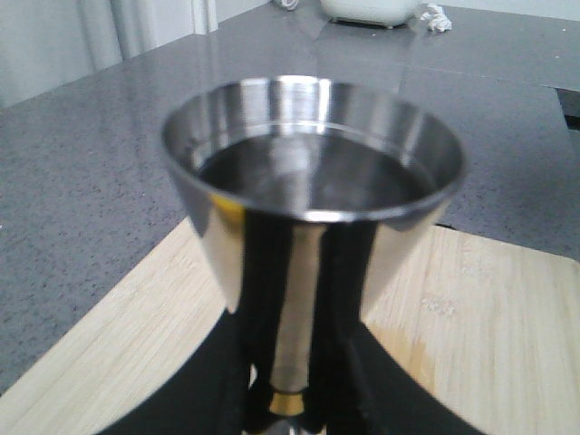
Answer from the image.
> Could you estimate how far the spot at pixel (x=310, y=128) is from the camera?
It's 106 millimeters away.
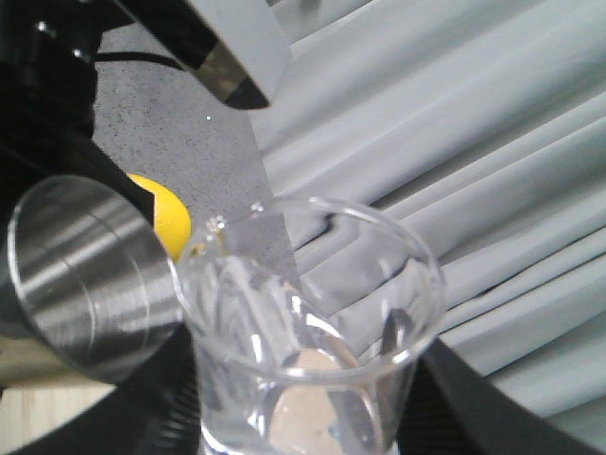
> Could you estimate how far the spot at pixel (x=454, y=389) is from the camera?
It's 80 millimeters away.
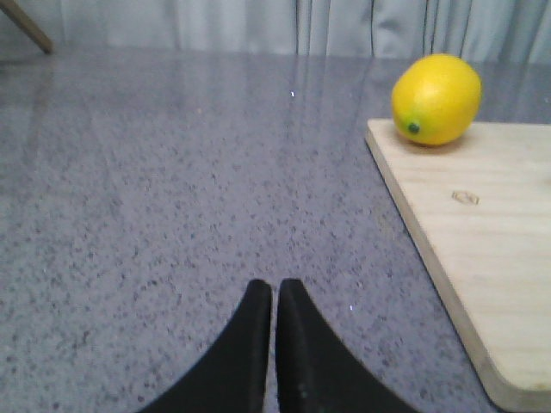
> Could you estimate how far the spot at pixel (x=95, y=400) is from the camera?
It's 174 millimeters away.
